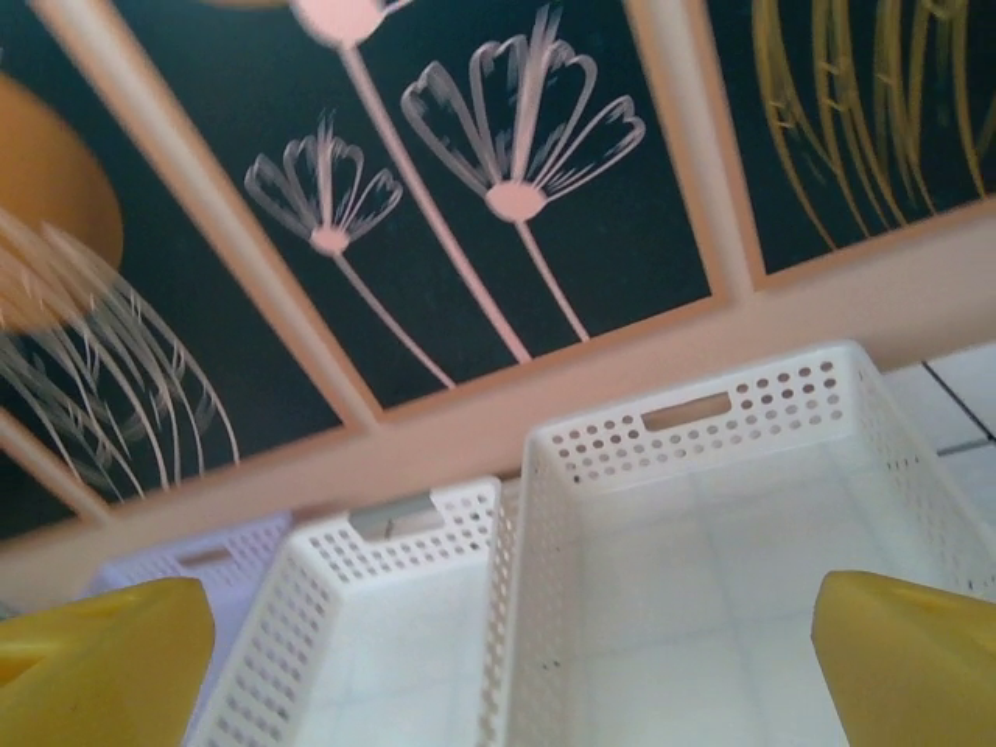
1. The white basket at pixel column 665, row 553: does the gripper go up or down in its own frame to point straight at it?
down
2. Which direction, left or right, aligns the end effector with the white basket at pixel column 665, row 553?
right
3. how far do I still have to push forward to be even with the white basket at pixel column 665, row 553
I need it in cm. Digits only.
28.2
